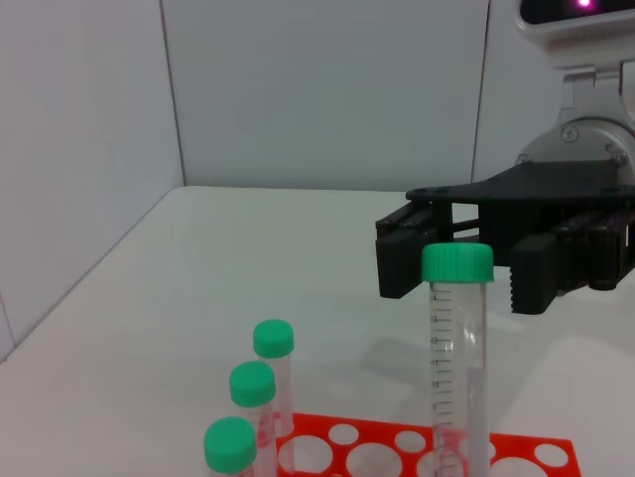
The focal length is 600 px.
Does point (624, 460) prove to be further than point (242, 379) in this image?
Yes

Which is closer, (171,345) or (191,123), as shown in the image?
(171,345)

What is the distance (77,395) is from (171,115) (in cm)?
40.3

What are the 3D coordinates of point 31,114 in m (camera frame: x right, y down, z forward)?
(-0.221, -0.100, 0.483)

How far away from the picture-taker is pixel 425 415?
1.362ft

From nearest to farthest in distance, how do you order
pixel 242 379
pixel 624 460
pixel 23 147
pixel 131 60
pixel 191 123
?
1. pixel 242 379
2. pixel 624 460
3. pixel 23 147
4. pixel 131 60
5. pixel 191 123

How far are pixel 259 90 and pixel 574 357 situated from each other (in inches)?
17.93

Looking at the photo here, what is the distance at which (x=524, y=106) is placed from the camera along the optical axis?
0.701 meters

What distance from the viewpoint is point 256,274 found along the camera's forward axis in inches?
23.04

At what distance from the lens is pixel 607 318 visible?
1.698 feet

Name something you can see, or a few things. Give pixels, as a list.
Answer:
- tube (456, 368)

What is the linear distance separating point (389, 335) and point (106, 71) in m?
0.368

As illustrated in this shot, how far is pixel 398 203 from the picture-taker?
73.7 centimetres

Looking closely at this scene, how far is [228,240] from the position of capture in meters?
0.650

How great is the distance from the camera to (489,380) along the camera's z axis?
44.8cm

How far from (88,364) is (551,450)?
1.086 feet

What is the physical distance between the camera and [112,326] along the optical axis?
0.510 metres

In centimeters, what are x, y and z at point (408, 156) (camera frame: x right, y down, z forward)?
(12.0, -10.4, 74.5)
